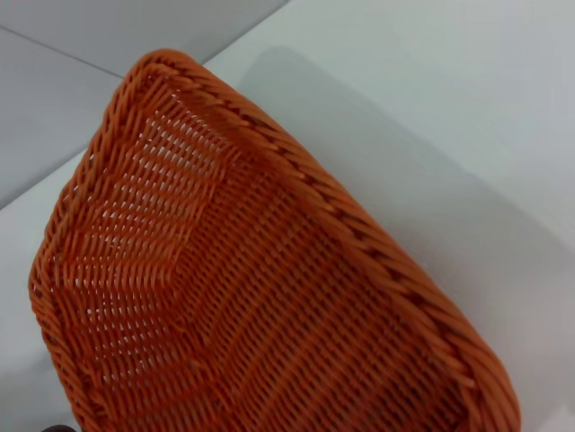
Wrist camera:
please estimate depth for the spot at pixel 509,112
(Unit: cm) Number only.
34.6

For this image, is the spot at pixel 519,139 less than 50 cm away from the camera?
yes

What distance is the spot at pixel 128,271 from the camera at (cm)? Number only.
46.5

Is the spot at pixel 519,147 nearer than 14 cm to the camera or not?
no

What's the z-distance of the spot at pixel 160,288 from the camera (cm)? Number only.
47.3

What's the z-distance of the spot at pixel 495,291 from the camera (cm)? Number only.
33.3

